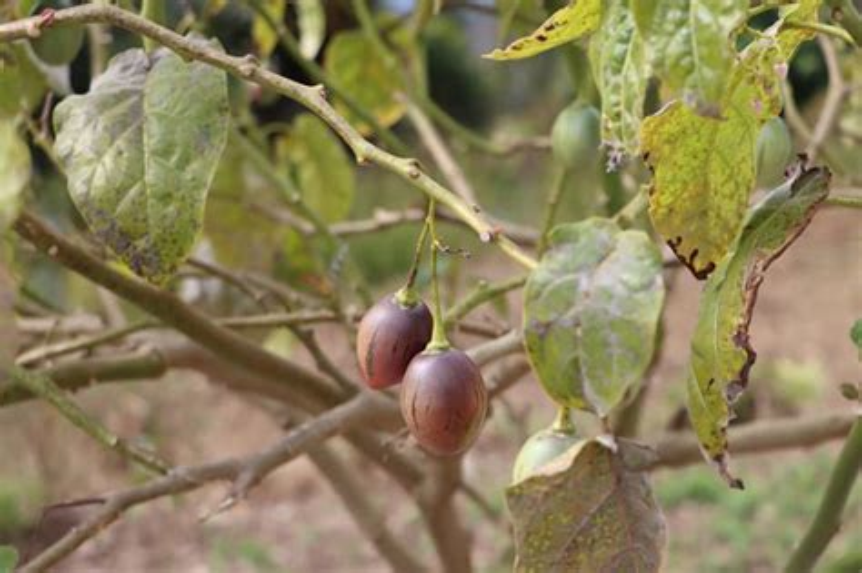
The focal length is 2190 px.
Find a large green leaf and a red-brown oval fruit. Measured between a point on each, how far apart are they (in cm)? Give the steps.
Large green leaf: pixel (739, 306), depth ≈ 104.5 cm
Red-brown oval fruit: pixel (444, 401), depth ≈ 107.4 cm
Gap across the image ≈ 14.8 cm
Depth gap = 107.4 - 104.5 = 2.9 cm
Straight-line distance = √(gap across the image² + depth gap²) = √(14.8² + 2.9²) = 15.1 cm
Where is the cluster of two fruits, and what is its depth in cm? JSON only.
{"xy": [422, 375], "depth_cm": 108.0}
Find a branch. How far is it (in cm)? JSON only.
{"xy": [179, 313], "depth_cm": 154.5}
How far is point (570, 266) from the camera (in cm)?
94.9
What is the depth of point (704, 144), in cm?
110.9
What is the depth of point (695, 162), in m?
1.109
